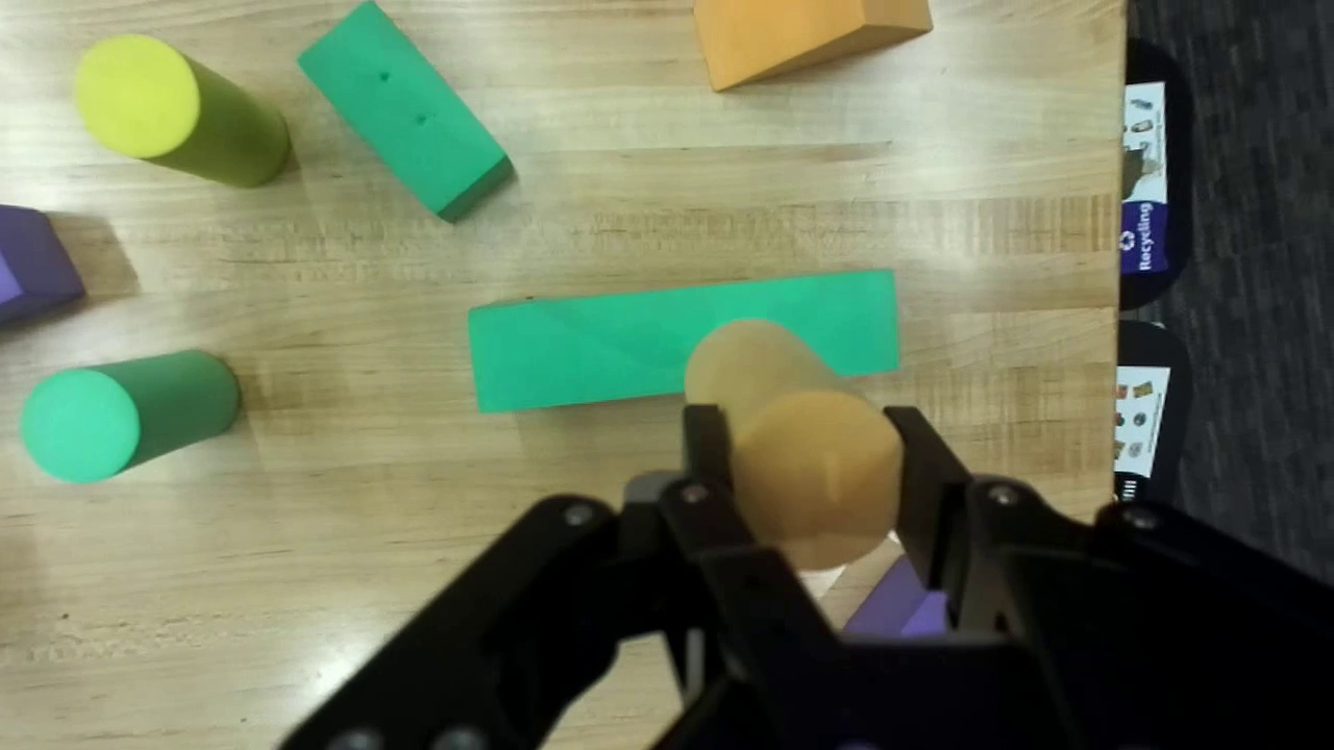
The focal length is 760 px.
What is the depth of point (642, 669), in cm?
35.6
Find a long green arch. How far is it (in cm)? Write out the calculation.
Pixel: (585, 355)
Edge pixels: (470, 361), (897, 317)
Size in the image = √((897 - 470)² + (361 - 317)²) = 429 px
Physical size ≈ 15.1 cm
Distance = focal length · physical size / size in the image = 760 · 15.1 / 429 = 26.8 cm
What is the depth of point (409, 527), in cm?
34.1
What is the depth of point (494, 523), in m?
0.345
